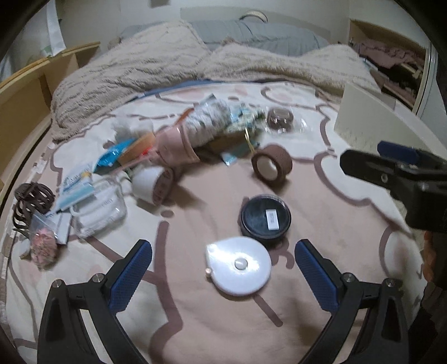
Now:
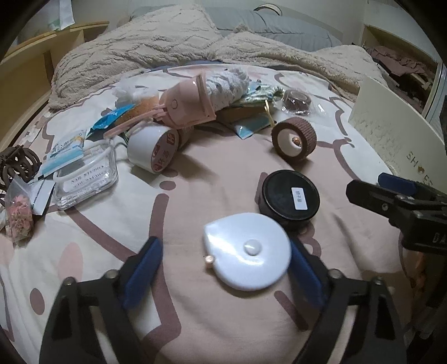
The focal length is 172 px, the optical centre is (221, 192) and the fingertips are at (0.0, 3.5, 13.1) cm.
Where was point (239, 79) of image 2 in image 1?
[220, 113]
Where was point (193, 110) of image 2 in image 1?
[180, 155]
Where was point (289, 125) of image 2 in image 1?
[265, 154]
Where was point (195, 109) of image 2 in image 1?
[181, 153]
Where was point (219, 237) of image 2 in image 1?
[216, 254]
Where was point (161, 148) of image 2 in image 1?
[158, 183]
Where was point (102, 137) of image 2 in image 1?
[108, 172]
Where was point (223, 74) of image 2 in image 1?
[206, 109]
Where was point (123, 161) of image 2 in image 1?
[128, 194]
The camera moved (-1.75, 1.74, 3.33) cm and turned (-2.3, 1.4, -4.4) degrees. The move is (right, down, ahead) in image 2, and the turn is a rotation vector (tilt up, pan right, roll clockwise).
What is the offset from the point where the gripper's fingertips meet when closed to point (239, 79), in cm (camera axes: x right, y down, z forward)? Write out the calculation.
Same point in image 1: (220, 113)
Lens distortion: too large to triangulate
Depth by eye ≈ 15.7 cm
Right of the camera ≈ 1.9 cm
Down from the camera ≈ -12.1 cm
From the fingertips = (right, down, depth) - fingertips = (1.9, -12.1, 15.7) - (0.0, 3.5, 13.1) = (1.9, -15.6, 2.6) cm
Between the fingers? no
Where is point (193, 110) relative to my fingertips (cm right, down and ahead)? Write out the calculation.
Same point in image 1: (180, 155)
Lens distortion: too large to triangulate
Depth by eye ≈ 11.5 cm
Right of the camera ≈ -2.1 cm
Down from the camera ≈ -6.0 cm
From the fingertips = (right, down, depth) - fingertips = (-2.1, -6.0, 11.5) - (0.0, 3.5, 13.1) = (-2.1, -9.5, -1.6) cm
Between the fingers? no
